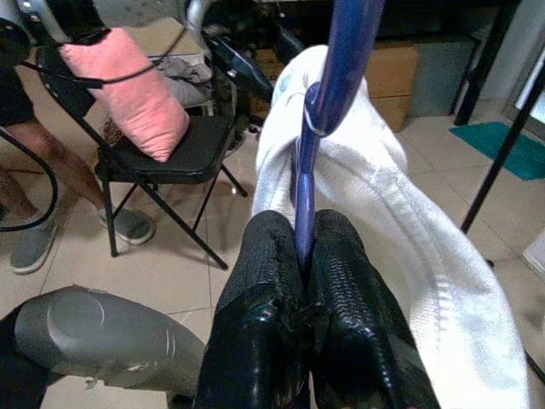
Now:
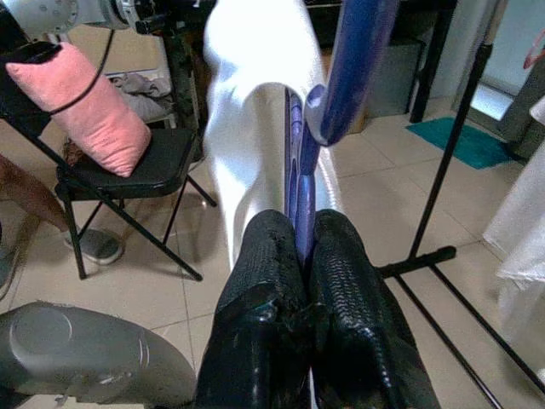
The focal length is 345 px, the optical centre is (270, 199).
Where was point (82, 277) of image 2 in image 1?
[113, 255]
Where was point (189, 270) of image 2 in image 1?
[215, 258]
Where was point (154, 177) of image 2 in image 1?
[189, 164]
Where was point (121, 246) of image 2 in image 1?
[152, 228]
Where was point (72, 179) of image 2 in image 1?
[112, 160]
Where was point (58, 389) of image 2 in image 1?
[89, 372]
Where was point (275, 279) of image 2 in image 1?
on the gripper
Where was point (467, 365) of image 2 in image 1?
hidden
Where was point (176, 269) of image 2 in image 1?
[203, 256]
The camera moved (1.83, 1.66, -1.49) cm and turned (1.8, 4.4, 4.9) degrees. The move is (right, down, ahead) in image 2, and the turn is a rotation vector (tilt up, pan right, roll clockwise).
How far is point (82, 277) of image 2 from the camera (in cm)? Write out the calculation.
In image 1: (113, 255)
Lens distortion: small
Corrected for the turn = (113, 255) rotated by (-1.8, -4.4, -4.9) degrees = (85, 284)
Shift in y = 284 - 277 = 7 px, too small to triangulate
Depth by eye ≈ 116.9 cm
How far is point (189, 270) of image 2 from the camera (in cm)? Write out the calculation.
In image 1: (215, 258)
Lens distortion: small
Corrected for the turn = (215, 258) rotated by (-1.8, -4.4, -4.9) degrees = (193, 276)
Shift in y = 276 - 270 = 6 px, too small to triangulate
Depth by eye ≈ 110.5 cm
